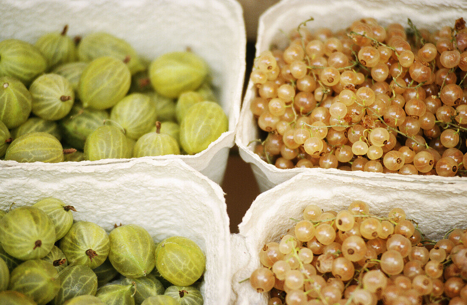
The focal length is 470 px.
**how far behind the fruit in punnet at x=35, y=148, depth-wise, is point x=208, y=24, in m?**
0.040 meters.

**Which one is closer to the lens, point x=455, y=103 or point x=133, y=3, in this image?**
Point x=455, y=103.

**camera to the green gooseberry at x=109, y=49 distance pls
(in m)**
0.189 meters.

